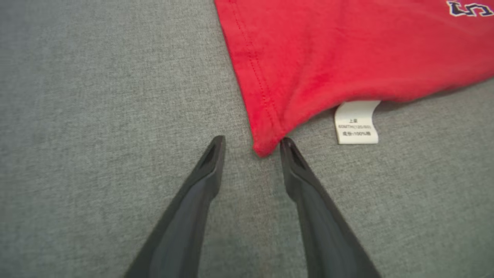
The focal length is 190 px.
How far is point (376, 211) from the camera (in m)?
0.099
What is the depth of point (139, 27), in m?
0.137
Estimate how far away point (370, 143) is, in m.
0.111
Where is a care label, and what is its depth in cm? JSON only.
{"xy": [355, 123], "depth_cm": 11.4}
